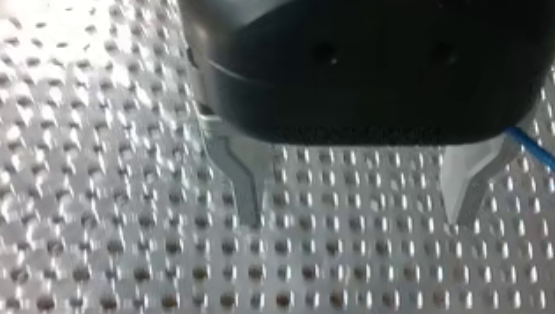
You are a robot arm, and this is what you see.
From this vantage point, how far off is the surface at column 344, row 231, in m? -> 0.295 metres
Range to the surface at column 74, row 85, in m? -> 0.325 metres
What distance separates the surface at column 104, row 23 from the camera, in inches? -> 13.8 inches
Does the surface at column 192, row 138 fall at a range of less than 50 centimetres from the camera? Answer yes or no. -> yes
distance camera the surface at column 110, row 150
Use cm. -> 30.5 centimetres
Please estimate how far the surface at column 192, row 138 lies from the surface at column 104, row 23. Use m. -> 0.099 metres
